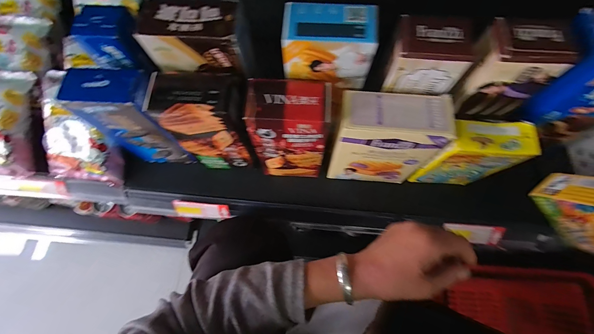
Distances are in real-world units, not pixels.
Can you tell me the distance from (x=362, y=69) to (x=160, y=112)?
22.6cm

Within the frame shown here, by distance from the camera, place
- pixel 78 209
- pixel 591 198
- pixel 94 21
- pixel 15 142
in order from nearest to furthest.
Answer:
pixel 591 198 → pixel 94 21 → pixel 15 142 → pixel 78 209

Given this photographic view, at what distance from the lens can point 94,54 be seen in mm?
324

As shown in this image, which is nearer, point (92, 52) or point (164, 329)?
point (164, 329)

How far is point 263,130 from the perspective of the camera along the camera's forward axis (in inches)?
12.02

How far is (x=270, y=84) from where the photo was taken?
0.294 m

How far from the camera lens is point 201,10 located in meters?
0.288

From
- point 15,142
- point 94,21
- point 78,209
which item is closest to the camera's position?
point 94,21

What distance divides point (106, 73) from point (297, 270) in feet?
1.042

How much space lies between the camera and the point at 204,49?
0.964 ft

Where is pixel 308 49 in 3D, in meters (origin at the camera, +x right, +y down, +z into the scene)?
(0.012, -0.121, 0.275)

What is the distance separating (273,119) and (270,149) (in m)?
0.075

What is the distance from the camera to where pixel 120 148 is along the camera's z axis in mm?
443

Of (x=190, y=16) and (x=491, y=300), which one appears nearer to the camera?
(x=190, y=16)

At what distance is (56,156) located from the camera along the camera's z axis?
17.34 inches

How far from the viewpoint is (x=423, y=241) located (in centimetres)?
28.7

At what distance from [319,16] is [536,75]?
0.232 metres

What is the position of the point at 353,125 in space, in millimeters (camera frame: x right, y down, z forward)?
(62, -46, 294)

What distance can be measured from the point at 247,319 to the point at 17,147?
0.483 m

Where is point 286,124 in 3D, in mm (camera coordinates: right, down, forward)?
(-12, -46, 288)

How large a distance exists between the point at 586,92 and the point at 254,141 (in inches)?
14.39

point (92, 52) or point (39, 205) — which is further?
point (39, 205)

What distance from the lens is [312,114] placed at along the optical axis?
282 millimetres
